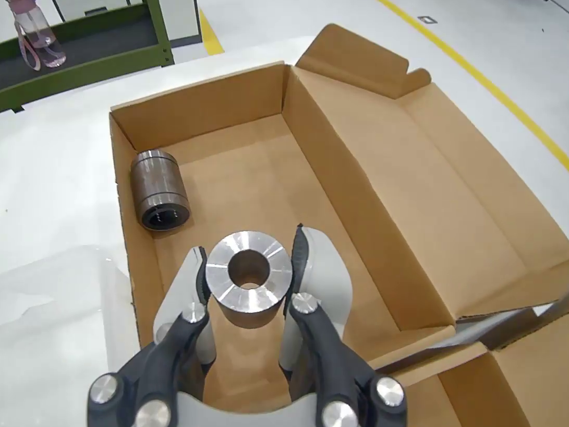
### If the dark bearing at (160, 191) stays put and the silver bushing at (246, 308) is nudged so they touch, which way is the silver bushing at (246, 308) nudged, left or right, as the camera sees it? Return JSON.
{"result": "left"}

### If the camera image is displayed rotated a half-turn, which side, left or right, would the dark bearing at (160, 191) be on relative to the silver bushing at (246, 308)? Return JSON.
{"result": "right"}

